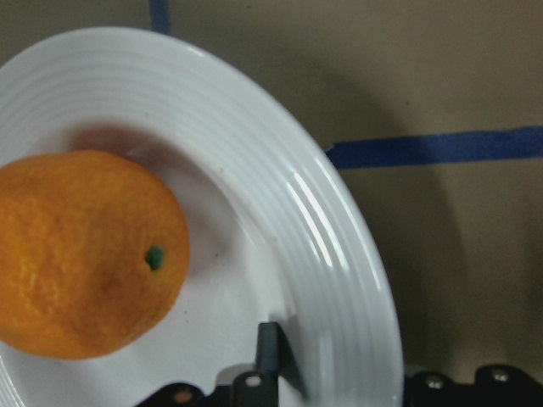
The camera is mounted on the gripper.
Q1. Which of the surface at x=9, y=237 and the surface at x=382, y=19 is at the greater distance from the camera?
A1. the surface at x=382, y=19

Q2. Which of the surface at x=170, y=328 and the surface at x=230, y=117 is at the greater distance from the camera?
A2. the surface at x=170, y=328

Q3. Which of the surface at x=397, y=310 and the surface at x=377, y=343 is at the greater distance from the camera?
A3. the surface at x=397, y=310

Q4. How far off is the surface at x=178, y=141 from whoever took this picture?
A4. about 13.1 cm

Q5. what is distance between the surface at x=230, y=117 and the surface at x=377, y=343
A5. about 8.0 cm

